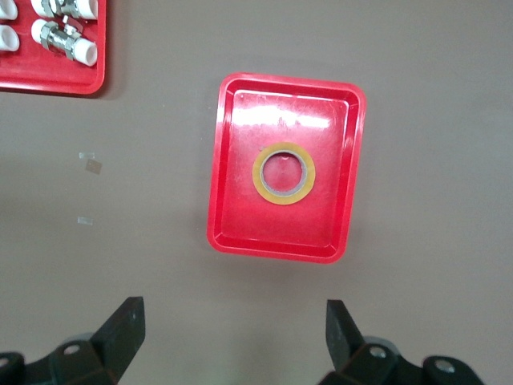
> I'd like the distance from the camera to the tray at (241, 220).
612 millimetres.
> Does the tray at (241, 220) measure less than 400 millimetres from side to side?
Yes.
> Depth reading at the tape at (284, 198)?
563 millimetres.
